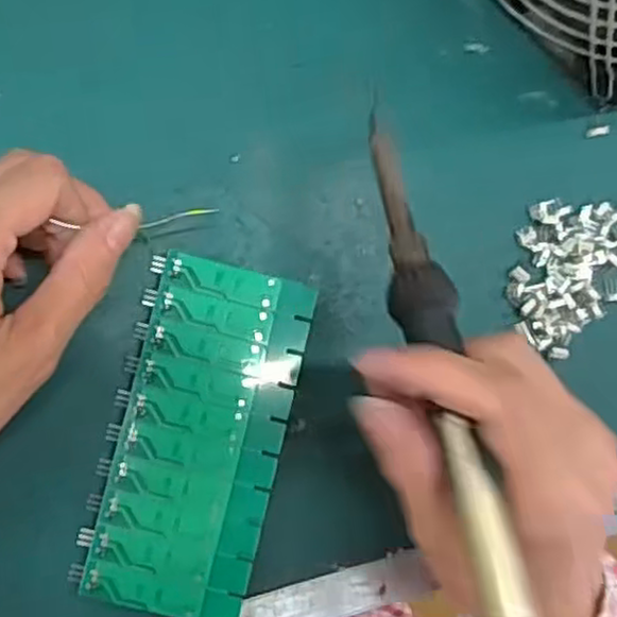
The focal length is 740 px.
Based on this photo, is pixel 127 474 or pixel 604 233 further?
pixel 604 233

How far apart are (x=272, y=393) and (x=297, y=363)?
0.63 inches

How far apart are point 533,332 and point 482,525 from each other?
0.13 m

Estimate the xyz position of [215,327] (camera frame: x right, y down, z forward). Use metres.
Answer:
(-0.039, 0.008, 0.293)

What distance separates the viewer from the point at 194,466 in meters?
0.29

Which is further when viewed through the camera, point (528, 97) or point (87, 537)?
point (528, 97)

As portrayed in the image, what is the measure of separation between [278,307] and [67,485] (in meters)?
0.11

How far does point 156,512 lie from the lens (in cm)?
28.2

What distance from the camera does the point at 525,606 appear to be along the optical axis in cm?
22.8

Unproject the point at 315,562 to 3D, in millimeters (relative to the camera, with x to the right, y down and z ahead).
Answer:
(1, 106, 309)

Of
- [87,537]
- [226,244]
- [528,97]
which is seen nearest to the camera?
[87,537]

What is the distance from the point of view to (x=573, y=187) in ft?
1.20

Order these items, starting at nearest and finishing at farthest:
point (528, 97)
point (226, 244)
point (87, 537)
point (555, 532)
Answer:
point (555, 532) → point (87, 537) → point (226, 244) → point (528, 97)

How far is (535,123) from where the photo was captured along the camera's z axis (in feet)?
1.17

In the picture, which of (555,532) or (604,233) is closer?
(555,532)

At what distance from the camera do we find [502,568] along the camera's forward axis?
0.761ft

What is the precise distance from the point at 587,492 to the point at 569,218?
6.05 inches

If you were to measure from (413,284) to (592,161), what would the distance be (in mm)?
156

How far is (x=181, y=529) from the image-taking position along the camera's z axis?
0.28m

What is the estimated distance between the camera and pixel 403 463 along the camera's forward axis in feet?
0.83

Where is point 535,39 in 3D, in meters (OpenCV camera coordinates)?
(0.100, -0.122, 0.360)

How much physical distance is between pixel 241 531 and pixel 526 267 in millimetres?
172

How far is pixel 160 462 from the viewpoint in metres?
0.28
